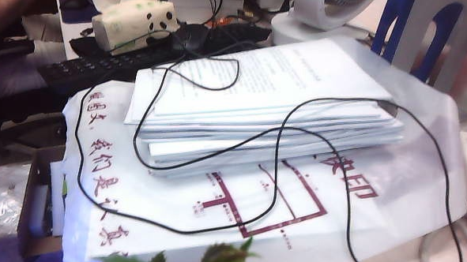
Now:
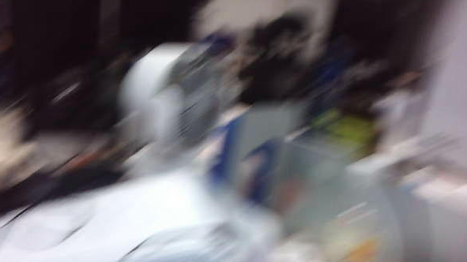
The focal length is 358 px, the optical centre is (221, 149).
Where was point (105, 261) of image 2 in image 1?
[268, 116]
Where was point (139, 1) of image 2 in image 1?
out of view
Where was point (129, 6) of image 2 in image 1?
out of view
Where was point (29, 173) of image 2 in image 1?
[174, 30]
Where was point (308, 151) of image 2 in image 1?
out of view
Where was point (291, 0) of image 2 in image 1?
out of view
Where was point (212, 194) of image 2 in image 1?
[375, 63]
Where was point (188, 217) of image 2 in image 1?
[351, 82]
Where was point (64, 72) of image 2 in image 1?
out of view
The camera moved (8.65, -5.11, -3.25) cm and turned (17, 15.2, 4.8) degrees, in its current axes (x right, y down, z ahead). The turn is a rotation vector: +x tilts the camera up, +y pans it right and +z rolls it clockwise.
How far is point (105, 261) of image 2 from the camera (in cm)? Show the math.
In image 1: (268, 116)
Lens distortion: small
With the camera's turn undone = (268, 116) rotated by (-17, -15.2, -4.8) degrees = (173, 224)
Parallax in x = 173 - 105 = 68 px
Pixels from centre = 173 - 221 = -48 px
Depth = (focal length × move right - pixels from centre × move ahead) / parallax = (358 × 8.65 - (-48) × (-3.25)) / 68 = (3096.7 - 156) / 68 = 2940.7 / 68 = 43.2 cm
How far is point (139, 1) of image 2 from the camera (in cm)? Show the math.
In image 1: out of view, so can't triangulate
Estimated depth ≈ 113.5 cm
